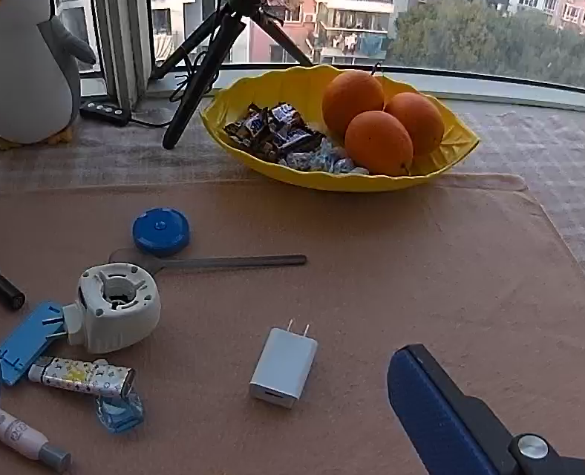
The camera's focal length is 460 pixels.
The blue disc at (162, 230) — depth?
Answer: 15.1 inches.
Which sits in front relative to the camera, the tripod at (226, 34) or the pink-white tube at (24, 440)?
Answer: The pink-white tube.
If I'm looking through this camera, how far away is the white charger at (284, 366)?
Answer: 11.9 inches.
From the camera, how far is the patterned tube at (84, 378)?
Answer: 10.7 inches.
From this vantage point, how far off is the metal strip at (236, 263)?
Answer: 15.1 inches.
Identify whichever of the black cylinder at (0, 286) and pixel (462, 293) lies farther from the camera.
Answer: Pixel (462, 293).
